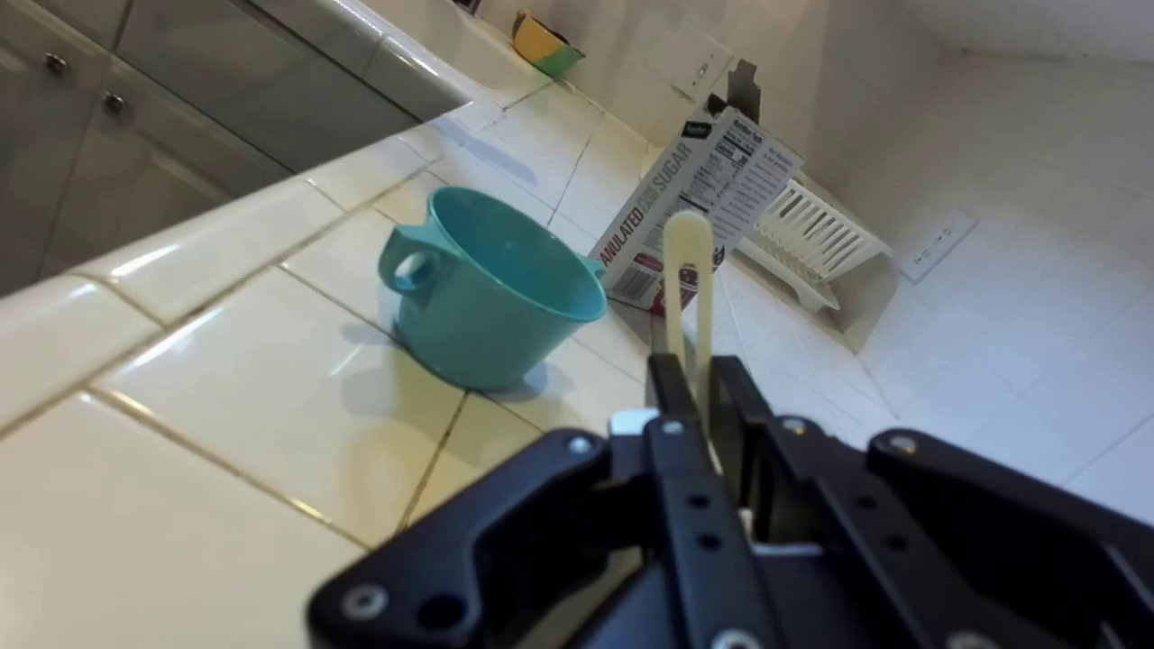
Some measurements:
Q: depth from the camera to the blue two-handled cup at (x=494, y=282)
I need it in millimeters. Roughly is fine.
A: 265 mm.
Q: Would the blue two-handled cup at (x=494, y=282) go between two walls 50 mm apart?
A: No.
